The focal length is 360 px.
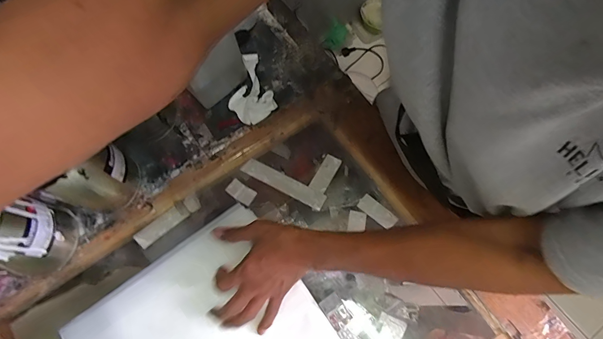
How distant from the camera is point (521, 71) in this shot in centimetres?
19.2

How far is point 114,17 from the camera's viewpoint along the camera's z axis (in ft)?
0.634

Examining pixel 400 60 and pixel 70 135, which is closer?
pixel 70 135

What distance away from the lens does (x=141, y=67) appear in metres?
0.210

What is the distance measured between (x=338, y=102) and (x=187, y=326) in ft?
1.375

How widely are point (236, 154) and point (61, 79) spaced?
0.415 metres

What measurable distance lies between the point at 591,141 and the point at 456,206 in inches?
10.22

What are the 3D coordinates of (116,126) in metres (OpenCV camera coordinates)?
(-0.106, -0.024, 0.216)

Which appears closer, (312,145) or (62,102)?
(62,102)

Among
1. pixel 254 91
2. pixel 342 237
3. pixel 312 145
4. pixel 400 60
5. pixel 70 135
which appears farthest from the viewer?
pixel 312 145

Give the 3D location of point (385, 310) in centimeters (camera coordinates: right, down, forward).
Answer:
(12.0, 20.0, 49.5)

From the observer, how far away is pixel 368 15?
158.3cm

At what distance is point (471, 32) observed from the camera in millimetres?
224

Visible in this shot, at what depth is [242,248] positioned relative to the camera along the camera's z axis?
1.667 feet

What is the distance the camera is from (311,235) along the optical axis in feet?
1.428

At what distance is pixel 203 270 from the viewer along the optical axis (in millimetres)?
521

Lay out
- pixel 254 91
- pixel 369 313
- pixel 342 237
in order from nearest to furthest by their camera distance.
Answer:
pixel 342 237, pixel 369 313, pixel 254 91

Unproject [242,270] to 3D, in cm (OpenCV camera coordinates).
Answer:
(-7.2, 12.8, 45.3)

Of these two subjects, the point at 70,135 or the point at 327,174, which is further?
the point at 327,174

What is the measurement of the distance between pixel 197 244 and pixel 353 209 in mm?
238

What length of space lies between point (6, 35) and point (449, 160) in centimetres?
34.0

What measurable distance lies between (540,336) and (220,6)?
55.2 cm

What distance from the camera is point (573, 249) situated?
25.2 cm
